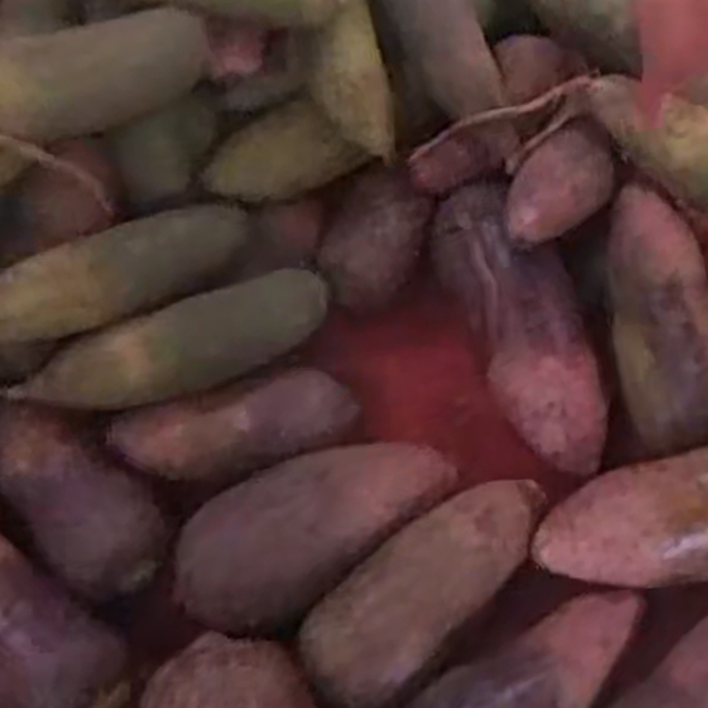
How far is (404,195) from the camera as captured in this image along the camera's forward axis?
2.401ft

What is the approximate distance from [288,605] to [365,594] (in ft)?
0.148

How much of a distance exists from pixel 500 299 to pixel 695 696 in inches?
10.05

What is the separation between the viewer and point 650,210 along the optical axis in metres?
0.647

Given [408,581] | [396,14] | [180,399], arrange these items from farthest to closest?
[396,14] → [180,399] → [408,581]

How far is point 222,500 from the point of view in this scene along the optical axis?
2.082 feet

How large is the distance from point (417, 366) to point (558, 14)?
0.845 ft

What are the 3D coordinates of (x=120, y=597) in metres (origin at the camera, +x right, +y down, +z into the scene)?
(-0.131, 0.137, 0.630)

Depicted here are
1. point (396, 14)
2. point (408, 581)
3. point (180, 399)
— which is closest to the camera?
point (408, 581)

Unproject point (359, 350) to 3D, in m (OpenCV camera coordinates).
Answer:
(0.004, -0.003, 0.731)

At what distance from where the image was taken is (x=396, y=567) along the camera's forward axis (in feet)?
1.992

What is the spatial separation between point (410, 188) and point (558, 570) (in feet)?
0.893

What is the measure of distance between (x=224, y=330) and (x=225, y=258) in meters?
0.050

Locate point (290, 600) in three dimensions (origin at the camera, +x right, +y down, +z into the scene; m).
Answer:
(-0.035, 0.137, 0.615)

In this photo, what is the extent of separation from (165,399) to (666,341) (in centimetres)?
30.7

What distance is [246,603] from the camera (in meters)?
0.614

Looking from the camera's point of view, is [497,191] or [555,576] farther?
[497,191]

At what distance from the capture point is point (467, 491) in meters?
0.646

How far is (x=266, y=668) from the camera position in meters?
0.574

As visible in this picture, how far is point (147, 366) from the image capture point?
0.667 meters

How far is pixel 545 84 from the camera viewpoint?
0.723 metres

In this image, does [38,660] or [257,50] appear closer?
[38,660]
